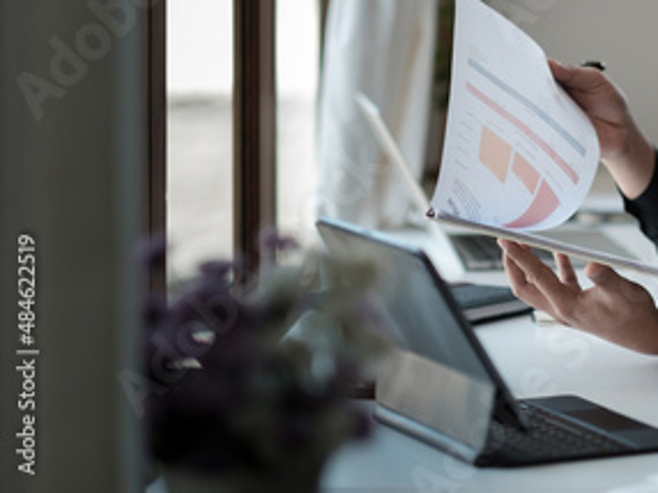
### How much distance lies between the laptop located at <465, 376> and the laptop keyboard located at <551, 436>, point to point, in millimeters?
130 mm

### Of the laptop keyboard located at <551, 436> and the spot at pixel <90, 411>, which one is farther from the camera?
the laptop keyboard located at <551, 436>

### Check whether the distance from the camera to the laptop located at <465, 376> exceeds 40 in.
yes

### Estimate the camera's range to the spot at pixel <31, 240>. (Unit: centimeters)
154.7 cm

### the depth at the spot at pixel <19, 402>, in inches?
63.0 in

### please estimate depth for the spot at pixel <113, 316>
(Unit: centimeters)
155.2 cm

